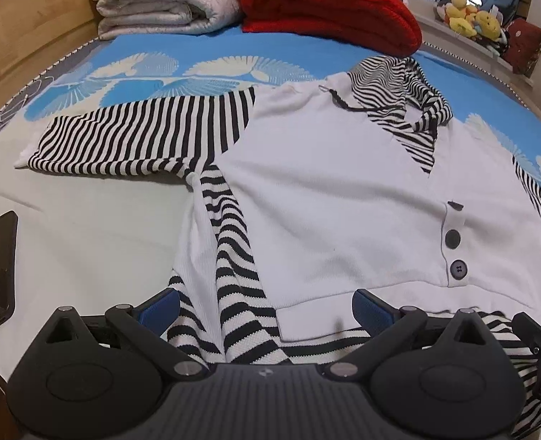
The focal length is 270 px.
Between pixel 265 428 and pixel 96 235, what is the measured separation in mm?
270

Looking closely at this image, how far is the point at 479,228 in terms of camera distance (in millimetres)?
250

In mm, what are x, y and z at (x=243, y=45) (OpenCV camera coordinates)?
(-71, -465, 597)

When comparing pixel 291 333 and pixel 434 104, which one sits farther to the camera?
pixel 434 104

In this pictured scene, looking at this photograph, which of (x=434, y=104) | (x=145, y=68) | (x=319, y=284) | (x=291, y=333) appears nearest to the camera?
(x=291, y=333)

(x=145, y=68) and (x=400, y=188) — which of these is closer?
(x=400, y=188)

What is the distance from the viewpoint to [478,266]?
229mm

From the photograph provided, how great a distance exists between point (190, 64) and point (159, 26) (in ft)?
1.299

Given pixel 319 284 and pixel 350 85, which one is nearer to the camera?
pixel 319 284

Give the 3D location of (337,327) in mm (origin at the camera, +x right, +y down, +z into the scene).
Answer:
(51, 81, 186)

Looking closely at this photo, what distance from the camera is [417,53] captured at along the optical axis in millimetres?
748

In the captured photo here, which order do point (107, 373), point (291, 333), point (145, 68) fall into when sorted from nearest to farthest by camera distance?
point (107, 373)
point (291, 333)
point (145, 68)

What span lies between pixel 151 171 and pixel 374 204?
252mm

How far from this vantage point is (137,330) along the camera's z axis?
7.4 centimetres

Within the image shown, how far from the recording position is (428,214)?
0.836 feet

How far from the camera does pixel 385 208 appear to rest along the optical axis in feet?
0.854

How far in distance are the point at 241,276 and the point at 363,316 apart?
108 mm

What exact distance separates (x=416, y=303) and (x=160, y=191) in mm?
281

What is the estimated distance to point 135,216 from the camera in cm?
25.4

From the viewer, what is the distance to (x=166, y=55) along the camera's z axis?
543 millimetres

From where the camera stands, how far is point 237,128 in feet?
1.079

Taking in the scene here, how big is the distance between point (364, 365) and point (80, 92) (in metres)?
0.680

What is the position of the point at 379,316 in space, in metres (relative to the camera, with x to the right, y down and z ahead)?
(0.049, 0.043, 0.107)
